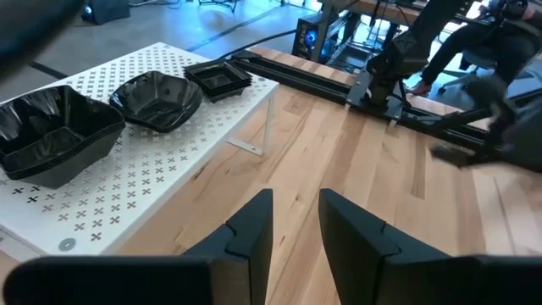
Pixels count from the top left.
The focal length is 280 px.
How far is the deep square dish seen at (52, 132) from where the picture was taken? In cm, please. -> 24.6 cm.
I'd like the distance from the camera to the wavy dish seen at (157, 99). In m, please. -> 0.310 m.
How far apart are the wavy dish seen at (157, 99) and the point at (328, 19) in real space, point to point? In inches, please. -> 69.8 in.
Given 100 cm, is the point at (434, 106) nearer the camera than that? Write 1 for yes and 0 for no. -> 1
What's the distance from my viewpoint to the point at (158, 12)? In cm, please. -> 329.5 cm.
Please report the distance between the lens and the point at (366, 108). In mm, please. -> 617 mm.
